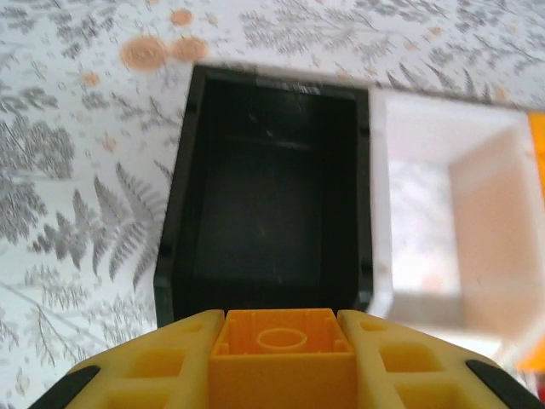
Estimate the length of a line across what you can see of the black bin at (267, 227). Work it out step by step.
Physical size ≈ 11.8 cm
Edges: (170, 195), (369, 195)
Size in pixels = 369 - 170 = 199 px
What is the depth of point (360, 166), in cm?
20.9
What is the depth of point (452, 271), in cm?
27.8
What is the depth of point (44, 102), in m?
0.28
